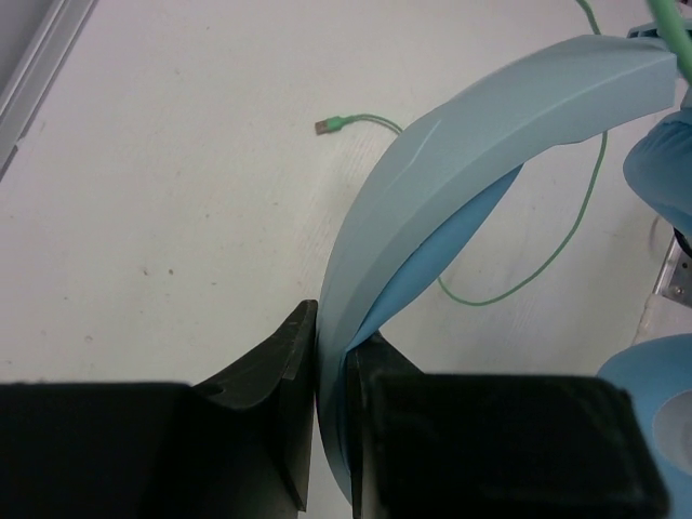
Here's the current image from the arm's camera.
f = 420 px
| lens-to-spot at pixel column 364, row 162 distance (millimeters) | 462 |
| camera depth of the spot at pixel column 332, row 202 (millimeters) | 457 |
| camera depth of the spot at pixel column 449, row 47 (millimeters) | 479 |
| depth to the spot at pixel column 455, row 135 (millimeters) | 88 |
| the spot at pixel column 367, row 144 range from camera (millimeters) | 464 |
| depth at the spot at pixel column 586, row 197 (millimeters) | 470 |
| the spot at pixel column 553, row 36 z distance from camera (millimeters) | 487 |
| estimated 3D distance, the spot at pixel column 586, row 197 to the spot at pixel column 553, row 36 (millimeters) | 194 |
